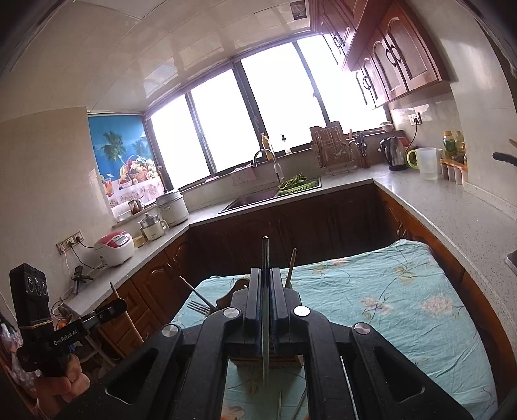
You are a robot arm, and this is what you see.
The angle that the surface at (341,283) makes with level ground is 0°.
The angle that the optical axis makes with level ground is 17°.
